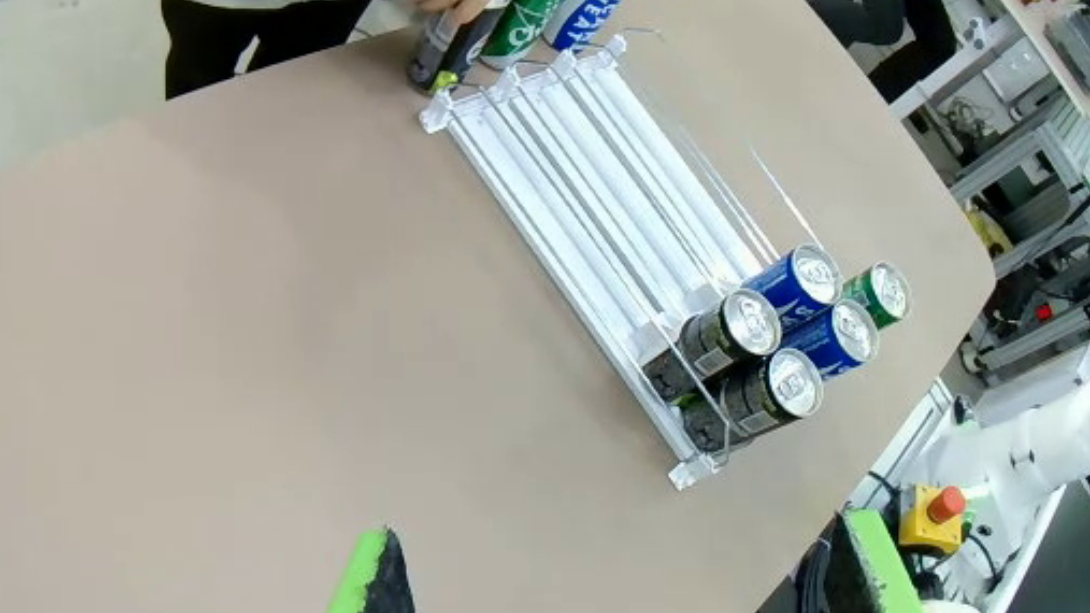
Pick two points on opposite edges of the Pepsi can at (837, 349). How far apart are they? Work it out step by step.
True size: about 4.6 cm
Edge pixels: (819, 317), (849, 369)
Apparent size = sqrt((849 - 819)^2 + (369 - 317)^2) = 60 px
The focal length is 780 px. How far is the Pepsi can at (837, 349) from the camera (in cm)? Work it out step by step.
Depth = focal length * true size / apparent size = 780 * 4.6 / 60 = 59.8 cm
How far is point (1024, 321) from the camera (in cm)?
240.8
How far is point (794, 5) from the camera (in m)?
1.04
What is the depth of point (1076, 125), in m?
2.02
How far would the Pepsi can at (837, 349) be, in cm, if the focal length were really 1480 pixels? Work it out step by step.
Depth = focal length * true size / apparent size = 1480 * 4.6 / 60 = 113.5 cm
